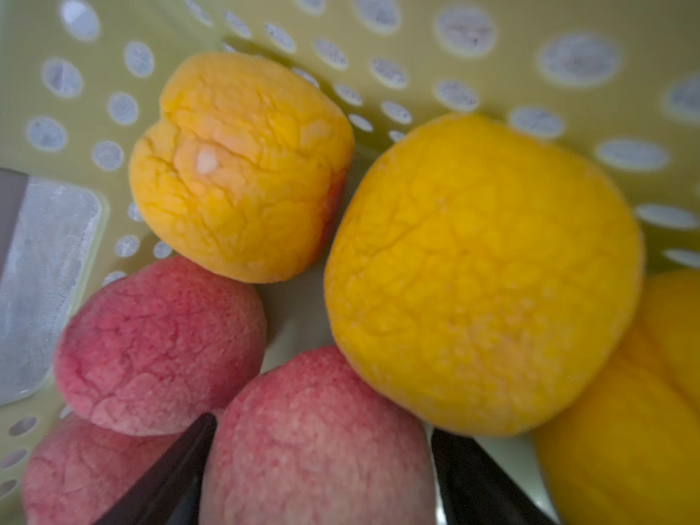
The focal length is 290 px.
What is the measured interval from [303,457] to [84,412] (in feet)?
0.251

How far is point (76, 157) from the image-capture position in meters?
0.086

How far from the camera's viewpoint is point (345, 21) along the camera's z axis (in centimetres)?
6.2

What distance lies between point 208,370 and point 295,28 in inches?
3.78

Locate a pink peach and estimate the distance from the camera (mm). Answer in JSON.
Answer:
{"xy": [313, 399], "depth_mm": 70}

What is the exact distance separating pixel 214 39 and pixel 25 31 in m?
0.045

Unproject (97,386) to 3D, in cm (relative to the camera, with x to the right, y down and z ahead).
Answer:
(-7.7, 3.5, 8.4)

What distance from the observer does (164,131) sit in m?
0.074

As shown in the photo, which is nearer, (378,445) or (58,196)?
(378,445)

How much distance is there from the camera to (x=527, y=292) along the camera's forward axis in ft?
0.181

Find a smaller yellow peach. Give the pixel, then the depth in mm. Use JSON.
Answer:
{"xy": [240, 169], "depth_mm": 74}

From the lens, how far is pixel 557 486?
0.221 feet

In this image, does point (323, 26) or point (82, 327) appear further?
point (82, 327)

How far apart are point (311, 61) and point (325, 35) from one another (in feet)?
0.036

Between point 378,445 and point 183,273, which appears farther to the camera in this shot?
point 183,273

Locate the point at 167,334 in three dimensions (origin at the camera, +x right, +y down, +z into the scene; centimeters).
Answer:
(-5.8, 2.1, 8.9)

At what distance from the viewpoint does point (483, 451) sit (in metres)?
0.077

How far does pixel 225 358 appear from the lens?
0.098m

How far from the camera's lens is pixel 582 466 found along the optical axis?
0.062 meters
